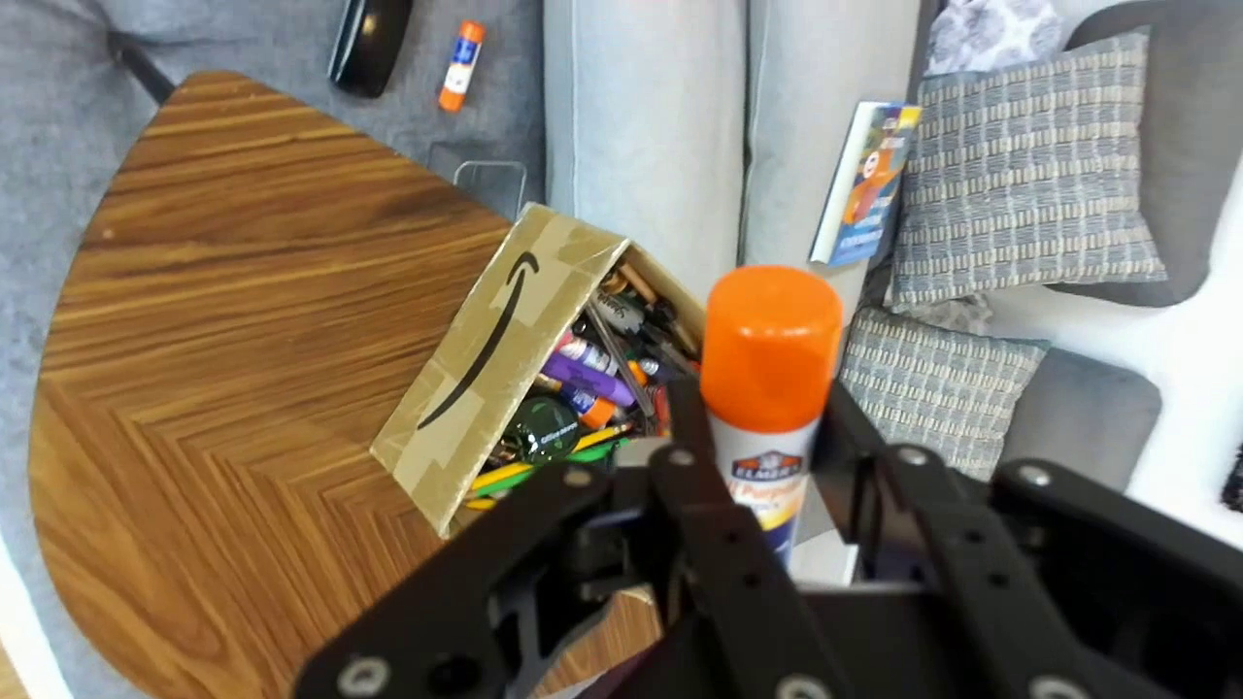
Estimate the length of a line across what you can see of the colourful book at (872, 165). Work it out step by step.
Real size: about 28.0 cm
Endpoints: (841, 266), (892, 102)
Apparent size = sqrt((892 - 841)^2 + (266 - 102)^2) = 172 px
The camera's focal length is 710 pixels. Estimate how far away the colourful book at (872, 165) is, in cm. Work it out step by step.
Depth = focal length * real size / apparent size = 710 * 28.0 / 172 = 115.6 cm
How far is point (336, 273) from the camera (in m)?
0.419
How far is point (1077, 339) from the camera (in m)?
1.903
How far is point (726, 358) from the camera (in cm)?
14.4
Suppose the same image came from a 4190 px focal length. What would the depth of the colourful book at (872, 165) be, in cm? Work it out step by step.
Depth = focal length * real size / apparent size = 4190 * 28.0 / 172 = 682.1 cm
